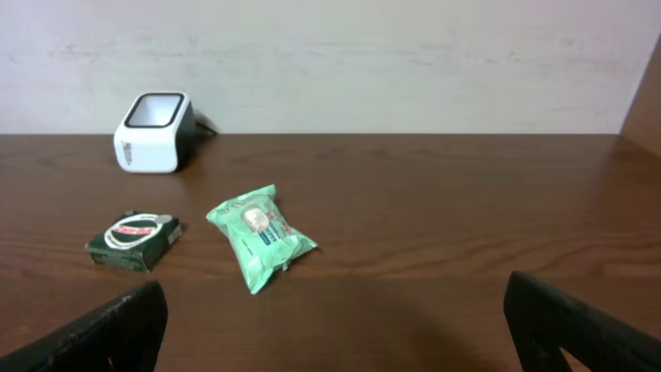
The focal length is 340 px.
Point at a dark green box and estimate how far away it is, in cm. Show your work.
Position in the image: (131, 244)
Edge pixels: (98, 235), (170, 245)
Size in pixels = √((170 − 98)² + (245 − 235)²) = 73 px
Actual size ≈ 6.9 cm
Distance = focal length × actual size ÷ size in pixels = 340 × 6.9 ÷ 73 = 32.1 cm
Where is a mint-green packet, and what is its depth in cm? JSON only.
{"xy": [266, 242], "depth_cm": 31.4}
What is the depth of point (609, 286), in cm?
30.8
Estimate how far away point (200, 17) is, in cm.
51.2
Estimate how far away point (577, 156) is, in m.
0.54
